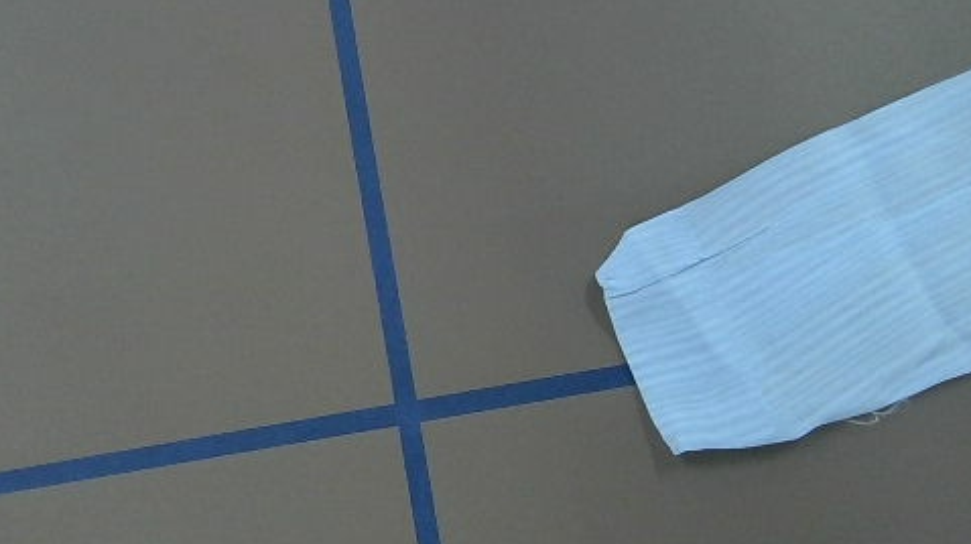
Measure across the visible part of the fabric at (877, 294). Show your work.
Real span: about 12.2 cm
Edge pixels: (815, 136), (915, 391)
Apparent span = sqrt((915 - 815)^2 + (391 - 136)^2) = 274 px
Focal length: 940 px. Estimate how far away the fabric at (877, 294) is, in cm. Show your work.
Depth = focal length * real span / apparent span = 940 * 12.2 / 274 = 41.9 cm
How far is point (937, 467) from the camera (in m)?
0.412
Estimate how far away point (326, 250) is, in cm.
43.8
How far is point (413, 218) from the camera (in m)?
0.439
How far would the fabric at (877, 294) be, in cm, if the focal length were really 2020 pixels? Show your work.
Depth = focal length * real span / apparent span = 2020 * 12.2 / 274 = 89.9 cm
